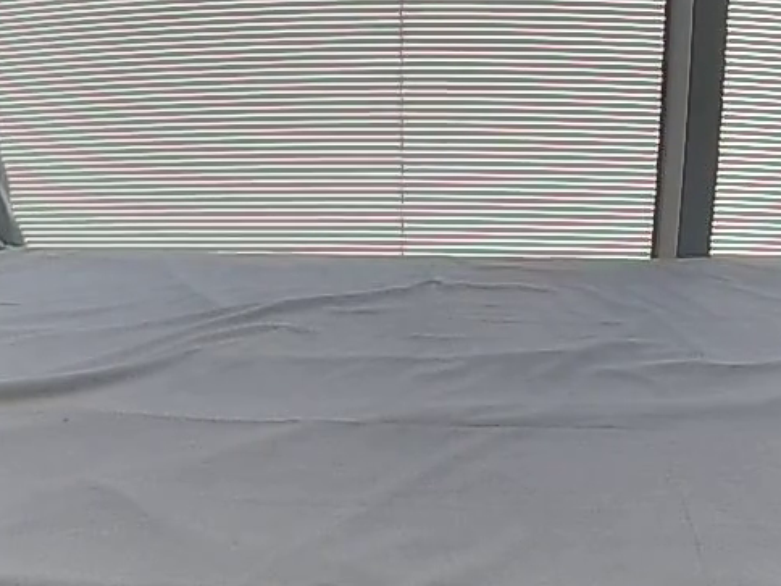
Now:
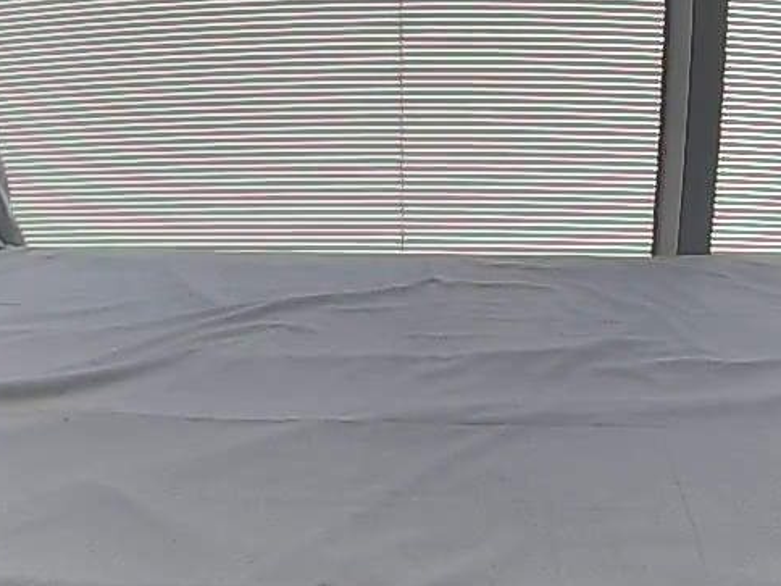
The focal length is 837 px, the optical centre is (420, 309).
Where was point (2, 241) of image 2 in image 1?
[3, 241]
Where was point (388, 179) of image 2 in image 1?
[388, 181]
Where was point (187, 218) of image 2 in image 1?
[188, 219]
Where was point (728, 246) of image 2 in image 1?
[728, 249]
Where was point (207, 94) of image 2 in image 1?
[208, 95]
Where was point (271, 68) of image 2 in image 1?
[273, 70]
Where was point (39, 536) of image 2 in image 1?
[39, 536]
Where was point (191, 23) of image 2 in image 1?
[192, 24]
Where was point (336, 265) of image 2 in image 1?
[336, 267]
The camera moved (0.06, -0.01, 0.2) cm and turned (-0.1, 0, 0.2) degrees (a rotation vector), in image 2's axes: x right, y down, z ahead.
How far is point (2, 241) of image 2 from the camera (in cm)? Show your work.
Same point in image 1: (3, 241)
Lens distortion: too large to triangulate
Estimated depth ≈ 148.0 cm
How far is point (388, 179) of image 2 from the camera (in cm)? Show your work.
Same point in image 1: (388, 181)
Lens distortion: small
Corrected for the turn = (388, 181) rotated by (0.1, 0, -0.2) degrees = (388, 180)
Shift in y = 180 - 179 = 1 px, too small to triangulate
Estimated depth ≈ 153.6 cm
